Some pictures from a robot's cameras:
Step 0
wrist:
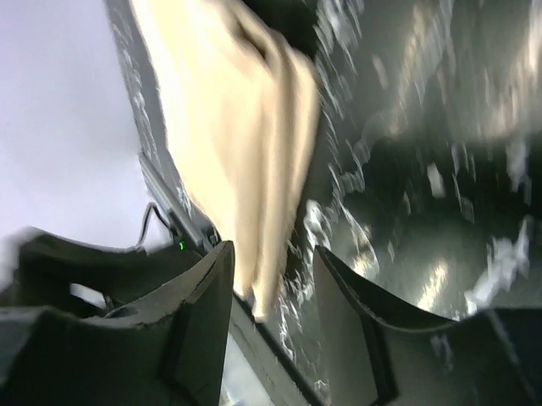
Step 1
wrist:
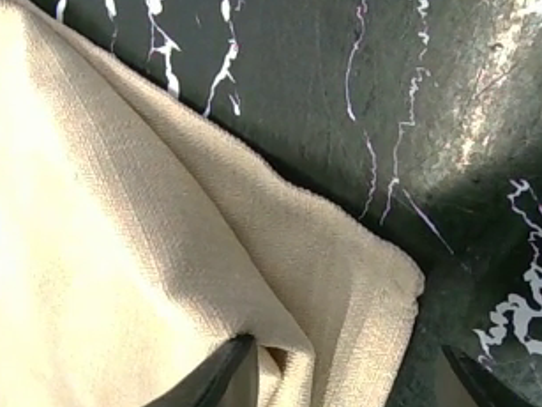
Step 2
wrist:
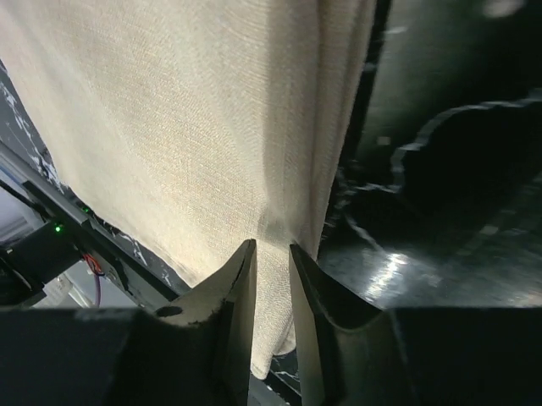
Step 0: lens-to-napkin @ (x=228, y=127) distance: 26.8 centimeters
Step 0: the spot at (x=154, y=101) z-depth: 45.9 centimeters
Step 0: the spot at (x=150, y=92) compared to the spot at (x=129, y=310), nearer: the spot at (x=129, y=310)
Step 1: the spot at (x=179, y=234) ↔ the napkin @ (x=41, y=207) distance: 7.1 centimeters
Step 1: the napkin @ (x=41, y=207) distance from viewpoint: 22.6 centimeters
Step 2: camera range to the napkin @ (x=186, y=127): 15.3 centimeters
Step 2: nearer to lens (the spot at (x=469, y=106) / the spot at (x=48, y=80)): the spot at (x=469, y=106)
